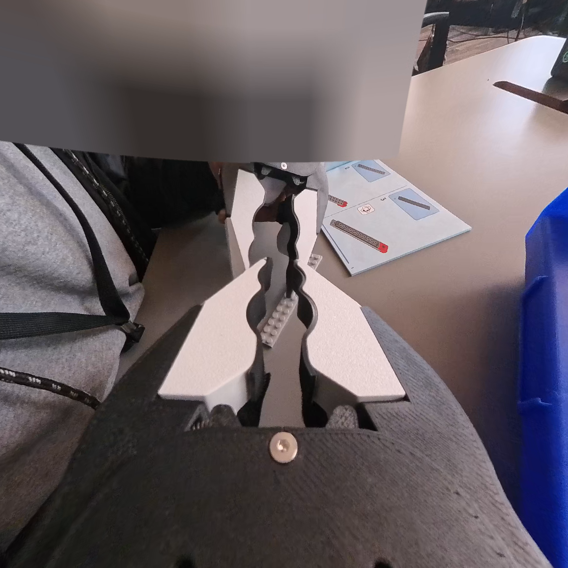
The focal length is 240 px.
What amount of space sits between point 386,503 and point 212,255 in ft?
0.98

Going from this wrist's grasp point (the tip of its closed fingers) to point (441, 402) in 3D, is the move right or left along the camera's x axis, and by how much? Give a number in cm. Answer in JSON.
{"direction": "right", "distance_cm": 4.4}

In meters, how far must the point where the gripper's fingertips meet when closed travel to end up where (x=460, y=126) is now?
0.39

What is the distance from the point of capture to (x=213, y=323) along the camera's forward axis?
0.286 feet

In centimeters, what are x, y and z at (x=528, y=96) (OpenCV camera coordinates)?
(36.2, -27.8, 35.3)

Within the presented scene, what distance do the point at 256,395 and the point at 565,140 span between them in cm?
44.0

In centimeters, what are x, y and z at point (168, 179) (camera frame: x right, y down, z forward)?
(-15.5, -14.1, 31.9)

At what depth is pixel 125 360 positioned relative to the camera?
243 mm

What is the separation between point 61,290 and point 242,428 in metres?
0.23

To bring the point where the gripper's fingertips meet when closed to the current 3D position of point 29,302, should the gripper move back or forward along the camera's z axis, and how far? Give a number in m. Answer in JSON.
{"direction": "forward", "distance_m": 0.022}

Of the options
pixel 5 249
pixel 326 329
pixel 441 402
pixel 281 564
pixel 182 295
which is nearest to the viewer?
pixel 281 564

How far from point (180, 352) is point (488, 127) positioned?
46.8 cm

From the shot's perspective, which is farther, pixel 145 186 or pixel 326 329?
pixel 145 186

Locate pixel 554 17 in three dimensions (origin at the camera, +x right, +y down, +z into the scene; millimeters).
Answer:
(895, -880, 788)

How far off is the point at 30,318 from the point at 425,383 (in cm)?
23.8

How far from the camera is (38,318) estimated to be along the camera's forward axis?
170 millimetres

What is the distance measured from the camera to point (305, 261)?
223 millimetres

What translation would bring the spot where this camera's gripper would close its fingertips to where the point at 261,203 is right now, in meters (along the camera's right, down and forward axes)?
(-0.018, -0.054, 0.049)

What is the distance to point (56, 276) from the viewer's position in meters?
0.19

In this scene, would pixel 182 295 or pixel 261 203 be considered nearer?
pixel 261 203

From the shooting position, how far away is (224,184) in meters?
0.19

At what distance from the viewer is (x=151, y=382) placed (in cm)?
6.6

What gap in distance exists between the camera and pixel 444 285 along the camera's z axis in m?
0.21

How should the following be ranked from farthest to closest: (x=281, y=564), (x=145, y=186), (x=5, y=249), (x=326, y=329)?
(x=145, y=186) → (x=5, y=249) → (x=326, y=329) → (x=281, y=564)

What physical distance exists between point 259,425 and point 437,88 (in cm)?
61.6

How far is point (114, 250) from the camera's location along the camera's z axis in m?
0.27

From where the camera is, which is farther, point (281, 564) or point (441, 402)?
point (441, 402)
